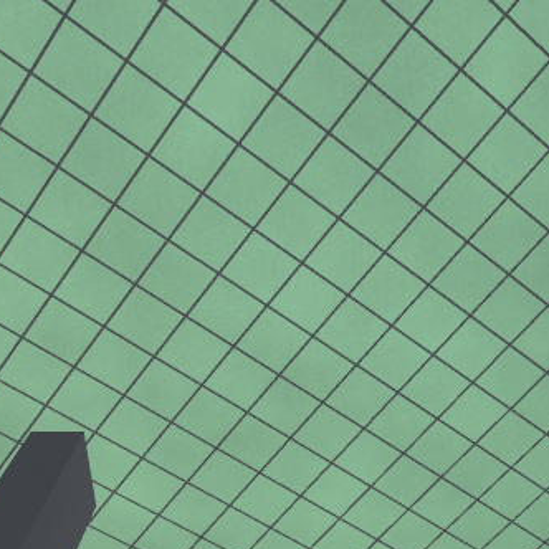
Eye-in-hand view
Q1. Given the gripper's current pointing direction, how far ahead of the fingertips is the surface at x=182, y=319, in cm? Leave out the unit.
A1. 5.6

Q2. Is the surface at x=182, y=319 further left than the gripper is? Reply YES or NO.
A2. YES

